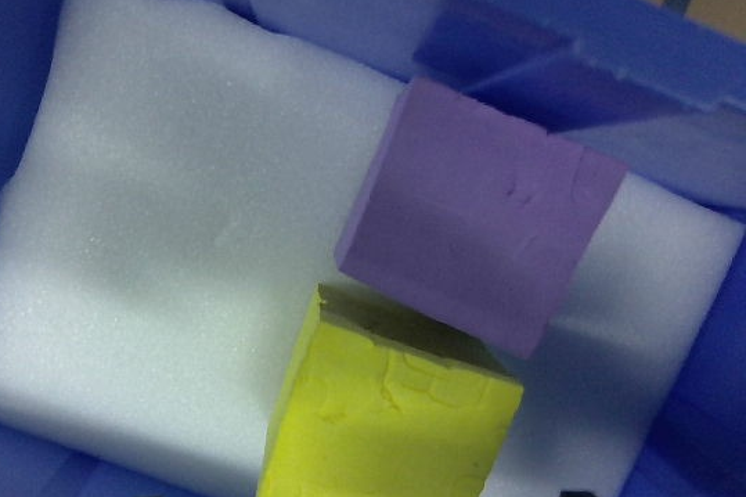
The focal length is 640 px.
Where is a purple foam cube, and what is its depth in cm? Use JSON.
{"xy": [471, 224], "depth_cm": 16.9}
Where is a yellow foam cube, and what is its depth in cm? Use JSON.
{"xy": [390, 442], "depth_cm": 18.2}
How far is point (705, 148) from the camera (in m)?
0.153
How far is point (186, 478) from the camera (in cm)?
24.4
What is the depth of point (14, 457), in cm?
22.9
